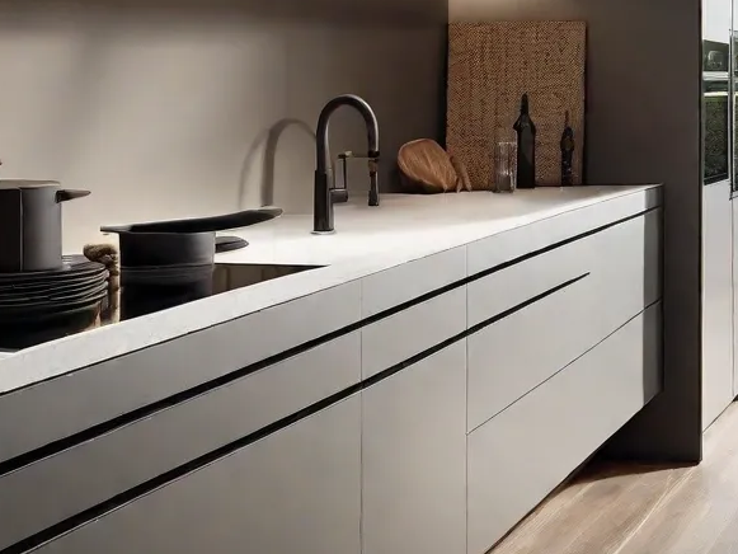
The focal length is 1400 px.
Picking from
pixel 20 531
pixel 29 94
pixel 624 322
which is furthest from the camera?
pixel 624 322

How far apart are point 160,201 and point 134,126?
19 centimetres

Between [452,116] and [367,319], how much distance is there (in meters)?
2.20

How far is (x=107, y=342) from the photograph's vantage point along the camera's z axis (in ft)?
5.81

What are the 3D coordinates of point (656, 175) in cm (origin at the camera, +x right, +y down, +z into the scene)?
(93, -33, 453)

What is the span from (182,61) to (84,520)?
1636 mm

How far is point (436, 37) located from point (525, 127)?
447 millimetres

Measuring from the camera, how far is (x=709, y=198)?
15.3 ft

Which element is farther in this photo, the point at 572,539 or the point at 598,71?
the point at 598,71

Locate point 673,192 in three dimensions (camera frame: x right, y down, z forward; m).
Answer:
(0.99, -0.28, 4.55)

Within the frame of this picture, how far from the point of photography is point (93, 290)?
201 centimetres

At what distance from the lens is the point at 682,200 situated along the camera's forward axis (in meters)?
4.54

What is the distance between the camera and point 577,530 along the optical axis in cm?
381

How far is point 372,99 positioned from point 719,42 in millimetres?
1322

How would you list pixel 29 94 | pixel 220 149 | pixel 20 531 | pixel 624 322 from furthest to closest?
pixel 624 322, pixel 220 149, pixel 29 94, pixel 20 531

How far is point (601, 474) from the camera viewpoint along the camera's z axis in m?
4.43

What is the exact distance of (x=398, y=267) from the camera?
2644mm

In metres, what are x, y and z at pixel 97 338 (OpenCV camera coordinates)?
(-0.34, 0.08, 1.75)

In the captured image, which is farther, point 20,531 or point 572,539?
point 572,539

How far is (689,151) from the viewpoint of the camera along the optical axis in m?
4.48

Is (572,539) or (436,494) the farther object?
(572,539)

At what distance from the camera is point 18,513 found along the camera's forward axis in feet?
5.33

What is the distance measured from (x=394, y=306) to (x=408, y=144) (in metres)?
1.79
